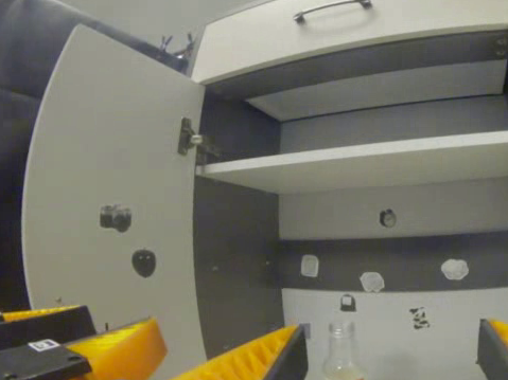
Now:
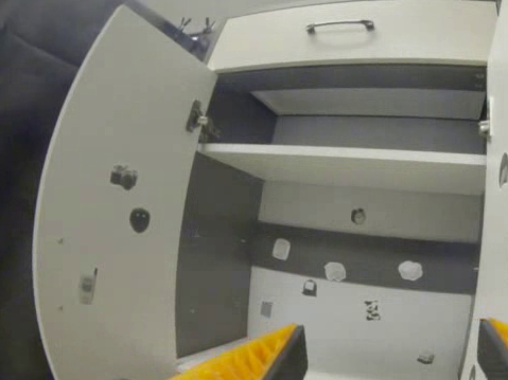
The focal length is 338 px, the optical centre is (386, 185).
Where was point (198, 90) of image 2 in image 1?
[186, 106]
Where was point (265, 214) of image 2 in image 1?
[286, 231]
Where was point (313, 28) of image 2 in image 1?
[302, 16]
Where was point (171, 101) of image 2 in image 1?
[156, 122]
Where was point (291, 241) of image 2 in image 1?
[319, 256]
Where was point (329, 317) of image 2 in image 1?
[373, 331]
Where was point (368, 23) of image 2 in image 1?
[364, 1]
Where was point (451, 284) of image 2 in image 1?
[502, 277]
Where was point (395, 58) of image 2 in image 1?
[400, 35]
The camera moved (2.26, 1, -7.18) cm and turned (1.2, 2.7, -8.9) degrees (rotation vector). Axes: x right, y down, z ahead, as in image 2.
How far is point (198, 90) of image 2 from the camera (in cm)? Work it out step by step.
Same point in image 1: (186, 106)
Lens distortion: too large to triangulate
Depth ≈ 49.1 cm
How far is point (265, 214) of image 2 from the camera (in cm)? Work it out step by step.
Same point in image 1: (286, 231)
Lens distortion: too large to triangulate
Depth ≈ 80.2 cm
